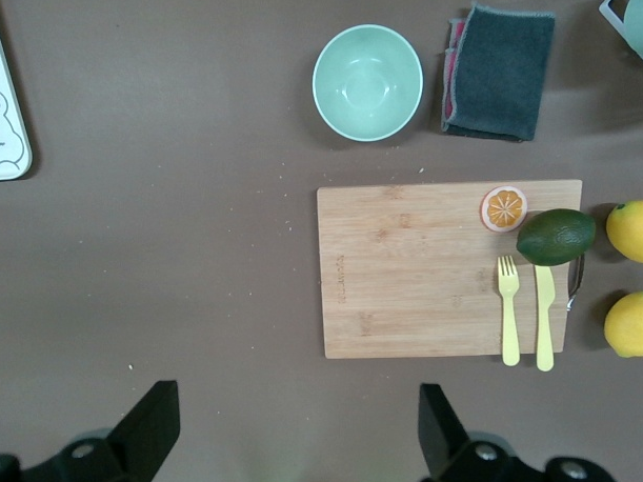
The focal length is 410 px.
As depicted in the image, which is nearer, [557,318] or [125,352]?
[557,318]

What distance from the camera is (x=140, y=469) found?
12.0cm

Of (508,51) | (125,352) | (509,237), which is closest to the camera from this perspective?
(508,51)

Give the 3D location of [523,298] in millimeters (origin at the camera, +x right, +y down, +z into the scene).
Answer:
(268, 76, 531)

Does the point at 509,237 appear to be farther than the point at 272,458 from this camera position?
No

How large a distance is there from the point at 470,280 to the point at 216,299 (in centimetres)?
34.8

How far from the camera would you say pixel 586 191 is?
1.665ft

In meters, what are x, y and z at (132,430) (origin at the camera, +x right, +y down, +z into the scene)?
(-0.054, 0.054, 0.116)

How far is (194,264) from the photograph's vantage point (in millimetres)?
562

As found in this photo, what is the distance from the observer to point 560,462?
0.098m

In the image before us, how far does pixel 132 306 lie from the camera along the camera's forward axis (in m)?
0.582

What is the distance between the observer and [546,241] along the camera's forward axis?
1.496 feet

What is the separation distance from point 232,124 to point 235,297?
23.2 cm

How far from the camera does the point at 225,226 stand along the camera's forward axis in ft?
1.792

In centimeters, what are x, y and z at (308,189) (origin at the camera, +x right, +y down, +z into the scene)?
(-1.6, -6.6, 52.8)

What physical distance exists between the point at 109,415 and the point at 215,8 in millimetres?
599

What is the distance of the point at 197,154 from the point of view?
0.525 m

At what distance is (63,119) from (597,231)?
70.3 centimetres

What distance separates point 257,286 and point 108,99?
0.997 feet

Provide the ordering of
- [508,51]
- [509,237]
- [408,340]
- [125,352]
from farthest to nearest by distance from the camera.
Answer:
1. [125,352]
2. [408,340]
3. [509,237]
4. [508,51]

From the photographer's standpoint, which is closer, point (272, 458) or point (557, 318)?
point (557, 318)

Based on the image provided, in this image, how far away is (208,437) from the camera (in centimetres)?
63.1

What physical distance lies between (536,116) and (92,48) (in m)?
0.540
